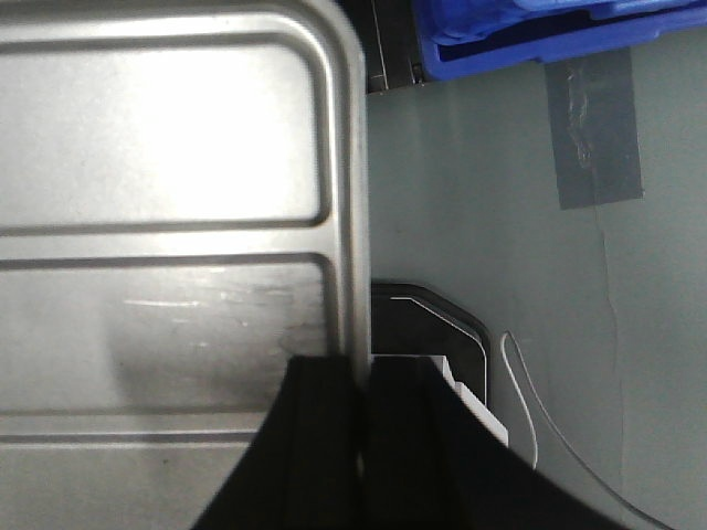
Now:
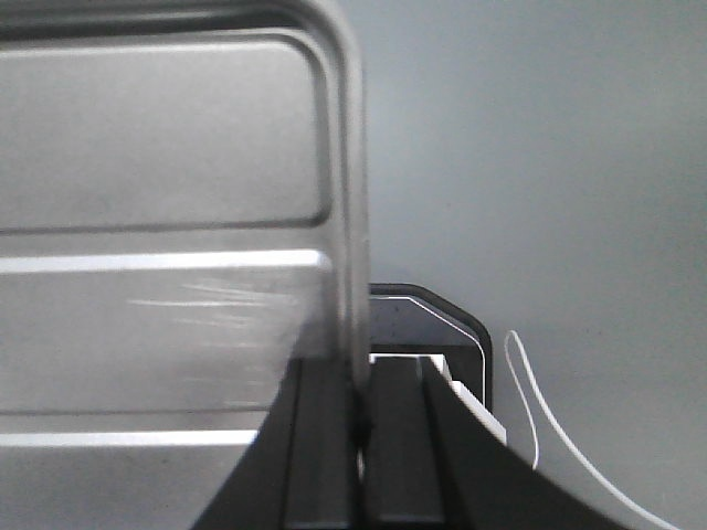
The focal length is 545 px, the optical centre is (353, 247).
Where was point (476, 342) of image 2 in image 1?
[478, 343]
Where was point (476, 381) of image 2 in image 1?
[478, 381]
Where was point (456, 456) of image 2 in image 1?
on the gripper
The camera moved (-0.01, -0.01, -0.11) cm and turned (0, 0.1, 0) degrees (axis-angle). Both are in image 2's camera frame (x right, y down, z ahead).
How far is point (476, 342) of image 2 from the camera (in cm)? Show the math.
Same point in image 1: (478, 343)
Lens distortion: small
Without the rotation = (478, 343) rotated by (0, -0.1, 0) degrees = (477, 343)
Parallax in x = 477 − 476 = 1 px, too small to triangulate
Depth ≈ 78.4 cm
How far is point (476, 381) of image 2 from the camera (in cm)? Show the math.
Same point in image 1: (478, 381)
Lens distortion: small
Without the rotation = (478, 381) rotated by (0, -0.1, 0) degrees = (477, 381)
Parallax in x = 477 − 476 = 1 px, too small to triangulate
Depth ≈ 77.8 cm
